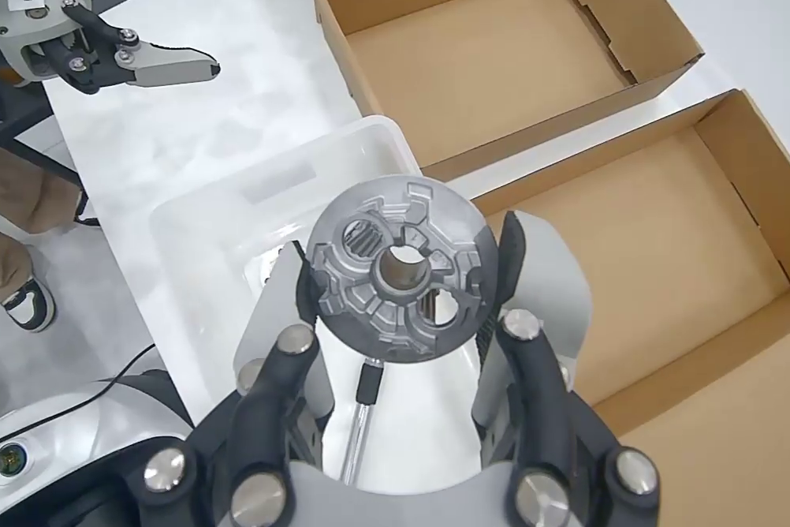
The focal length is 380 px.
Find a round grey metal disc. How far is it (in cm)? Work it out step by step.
Pixel: (400, 271)
Opposite edges: (386, 176), (425, 360)
Apparent size = sqrt((425 - 386)^2 + (360 - 176)^2) = 188 px
Actual size ≈ 5.6 cm
Distance from the camera = focal length * actual size / apparent size = 380 * 5.6 / 188 = 11.3 cm
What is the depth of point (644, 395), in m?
0.321
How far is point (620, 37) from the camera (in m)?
0.416
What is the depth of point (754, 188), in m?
0.378
